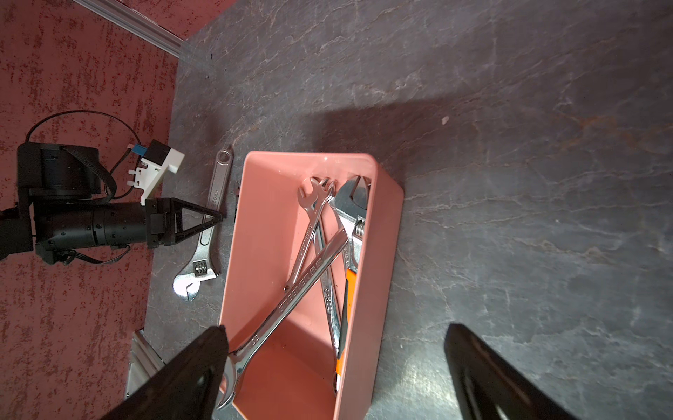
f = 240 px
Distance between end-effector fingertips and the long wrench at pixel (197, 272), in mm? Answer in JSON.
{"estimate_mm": 422}
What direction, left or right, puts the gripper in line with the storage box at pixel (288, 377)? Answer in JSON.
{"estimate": "left"}
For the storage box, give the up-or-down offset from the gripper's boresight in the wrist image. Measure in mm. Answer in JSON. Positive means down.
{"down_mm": 192}
